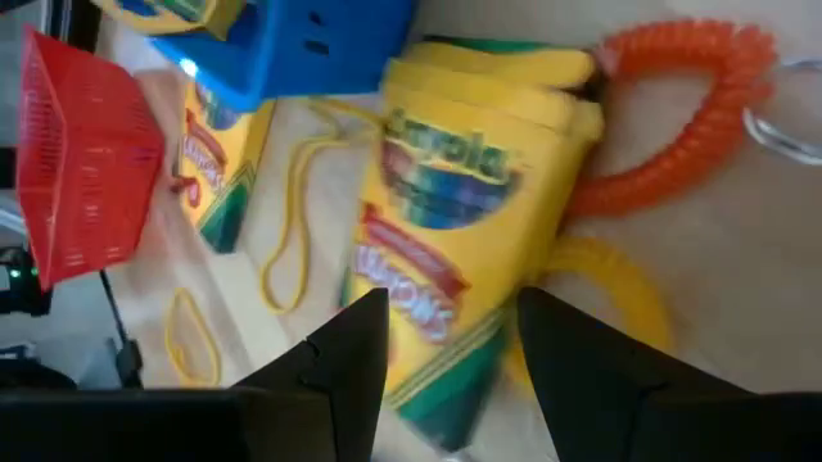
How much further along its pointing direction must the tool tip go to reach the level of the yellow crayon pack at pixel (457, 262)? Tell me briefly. Looks like 0.006 metres.
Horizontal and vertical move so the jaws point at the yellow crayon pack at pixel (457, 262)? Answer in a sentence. Jog 0.001 metres right and 0.009 metres up.
